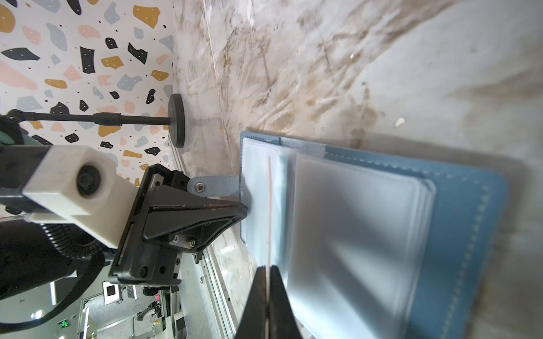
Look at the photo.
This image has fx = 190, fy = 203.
For pixel (367, 320) versus the slate-blue wallet at (458, 234), closer to the camera is the slate-blue wallet at (458, 234).
Relative to the camera, pixel (235, 69) sits at a depth of 18.4 centimetres.
The segment joining pixel (414, 35) and the slate-blue wallet at (458, 234) has a length of 6.4 centimetres.
The estimated depth of pixel (310, 191) from the camera is 10.3 centimetres.
Seen from the camera, pixel (414, 35) lies at a depth of 6.7 centimetres.
Measured from the camera, pixel (59, 125) is 48.1 centimetres away.
